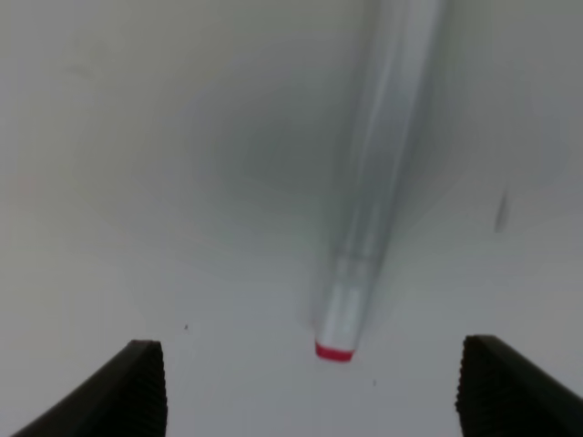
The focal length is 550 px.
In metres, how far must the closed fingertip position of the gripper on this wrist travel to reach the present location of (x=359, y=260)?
0.048

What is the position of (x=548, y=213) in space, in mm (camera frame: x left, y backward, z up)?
(-72, -158, 2)

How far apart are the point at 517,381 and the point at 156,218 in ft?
0.350

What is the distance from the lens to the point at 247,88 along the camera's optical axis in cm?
14.8

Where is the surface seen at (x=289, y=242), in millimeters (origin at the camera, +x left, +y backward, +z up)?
(2, -163, -6)

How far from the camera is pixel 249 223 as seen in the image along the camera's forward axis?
0.530 feet

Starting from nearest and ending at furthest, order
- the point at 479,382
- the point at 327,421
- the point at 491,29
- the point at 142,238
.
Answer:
1. the point at 479,382
2. the point at 491,29
3. the point at 142,238
4. the point at 327,421

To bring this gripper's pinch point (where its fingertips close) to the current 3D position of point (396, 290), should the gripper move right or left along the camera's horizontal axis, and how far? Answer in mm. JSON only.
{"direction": "right", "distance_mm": 27}

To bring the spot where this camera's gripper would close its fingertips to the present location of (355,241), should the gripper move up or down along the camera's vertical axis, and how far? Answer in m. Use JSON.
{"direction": "up", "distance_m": 0.024}

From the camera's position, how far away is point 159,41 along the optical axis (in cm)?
14.4

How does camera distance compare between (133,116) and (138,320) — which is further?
(138,320)

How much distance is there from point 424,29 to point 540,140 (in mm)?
44

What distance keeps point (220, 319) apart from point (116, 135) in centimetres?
6.4

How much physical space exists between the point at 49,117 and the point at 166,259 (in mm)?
51

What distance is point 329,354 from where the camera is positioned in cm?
17.8

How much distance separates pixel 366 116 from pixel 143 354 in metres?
0.083

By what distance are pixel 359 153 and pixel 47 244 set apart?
0.314ft

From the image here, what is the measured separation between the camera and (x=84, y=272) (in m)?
0.169

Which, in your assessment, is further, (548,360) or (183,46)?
(548,360)

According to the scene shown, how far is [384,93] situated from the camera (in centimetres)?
14.7

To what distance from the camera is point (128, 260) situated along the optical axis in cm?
16.7

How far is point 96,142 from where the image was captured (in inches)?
6.07

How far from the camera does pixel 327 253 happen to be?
6.47 inches

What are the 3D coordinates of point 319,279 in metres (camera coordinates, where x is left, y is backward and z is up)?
(-0.007, -0.168, -0.018)

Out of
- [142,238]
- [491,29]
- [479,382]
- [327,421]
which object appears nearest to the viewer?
[479,382]

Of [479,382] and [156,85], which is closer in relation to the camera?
[479,382]

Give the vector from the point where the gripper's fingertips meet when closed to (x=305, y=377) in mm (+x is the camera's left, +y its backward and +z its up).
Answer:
(0, -57, -21)
